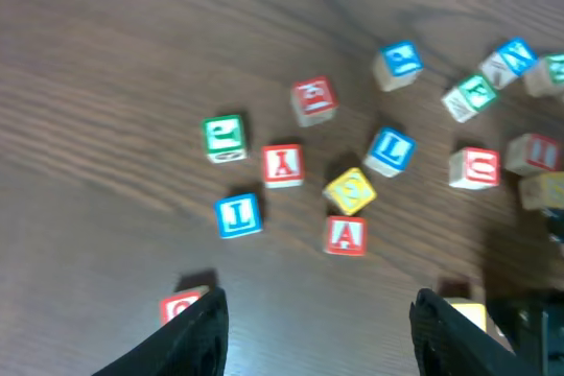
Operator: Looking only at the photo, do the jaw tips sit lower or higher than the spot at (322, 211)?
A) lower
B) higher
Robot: A
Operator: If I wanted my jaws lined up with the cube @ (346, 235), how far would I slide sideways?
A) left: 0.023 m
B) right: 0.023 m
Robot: B
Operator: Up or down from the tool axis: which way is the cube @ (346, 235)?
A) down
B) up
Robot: A
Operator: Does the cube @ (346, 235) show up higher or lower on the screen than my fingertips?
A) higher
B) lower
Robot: A
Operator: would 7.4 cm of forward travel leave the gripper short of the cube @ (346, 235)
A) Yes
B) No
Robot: A
